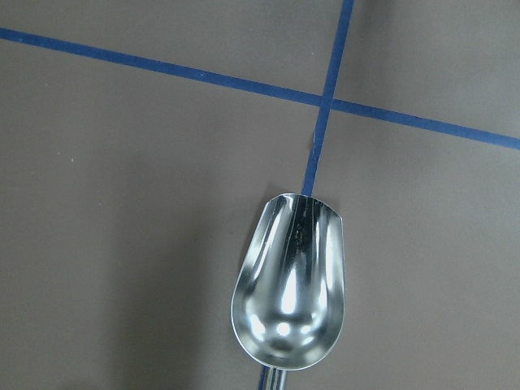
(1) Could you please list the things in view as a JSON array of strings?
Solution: ["metal scoop", "blue lines", "greyish-brown surface"]
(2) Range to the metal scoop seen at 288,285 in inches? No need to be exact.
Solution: 13
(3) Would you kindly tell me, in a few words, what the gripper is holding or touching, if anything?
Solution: No gripper is visible.
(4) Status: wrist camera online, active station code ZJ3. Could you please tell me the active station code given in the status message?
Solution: ZJ3
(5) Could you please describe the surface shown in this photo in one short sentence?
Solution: It is a plain greyish-brown surface crossed by blue lines.
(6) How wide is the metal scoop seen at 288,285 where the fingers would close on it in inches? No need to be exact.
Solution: 4
